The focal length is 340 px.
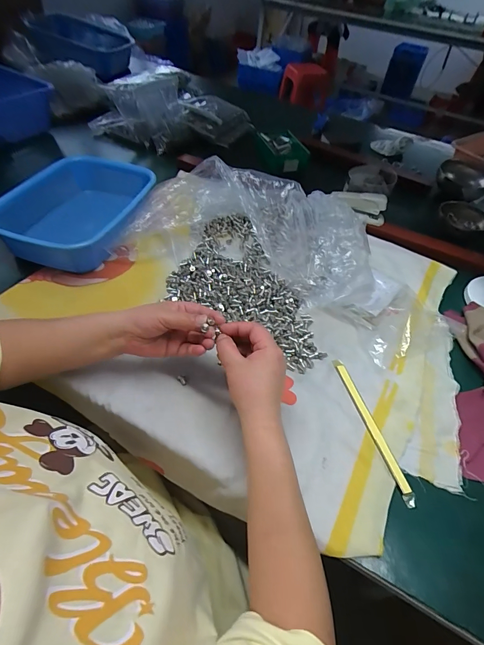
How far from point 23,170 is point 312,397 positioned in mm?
957

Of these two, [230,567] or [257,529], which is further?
[230,567]

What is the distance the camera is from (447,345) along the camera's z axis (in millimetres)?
536

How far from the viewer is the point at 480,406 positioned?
1.532 ft

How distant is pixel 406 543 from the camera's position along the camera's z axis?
1.180 feet

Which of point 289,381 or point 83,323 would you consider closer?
point 83,323

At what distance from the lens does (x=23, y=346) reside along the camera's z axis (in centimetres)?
40.5

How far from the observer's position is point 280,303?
562 mm

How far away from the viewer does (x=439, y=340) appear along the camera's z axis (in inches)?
21.21

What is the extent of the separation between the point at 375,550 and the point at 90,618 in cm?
27.4

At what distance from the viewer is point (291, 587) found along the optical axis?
27.6 cm

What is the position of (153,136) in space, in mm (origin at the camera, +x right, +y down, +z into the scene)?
(-244, -514, 936)

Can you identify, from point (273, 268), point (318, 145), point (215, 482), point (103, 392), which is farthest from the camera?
point (318, 145)

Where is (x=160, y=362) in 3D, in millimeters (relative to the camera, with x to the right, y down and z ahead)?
(-115, 57, 478)

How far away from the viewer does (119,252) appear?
608mm

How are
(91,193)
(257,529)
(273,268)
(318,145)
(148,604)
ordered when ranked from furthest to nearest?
(318,145) → (91,193) → (273,268) → (257,529) → (148,604)

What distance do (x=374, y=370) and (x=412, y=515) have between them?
18.5 cm

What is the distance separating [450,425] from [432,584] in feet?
0.60

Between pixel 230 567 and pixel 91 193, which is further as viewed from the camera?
pixel 91 193

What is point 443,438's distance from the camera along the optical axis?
431 mm

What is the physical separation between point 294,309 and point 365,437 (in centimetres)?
22.3

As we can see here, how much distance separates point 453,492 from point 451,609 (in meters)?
0.11

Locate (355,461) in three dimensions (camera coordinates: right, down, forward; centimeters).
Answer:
(13.7, 16.8, 41.1)
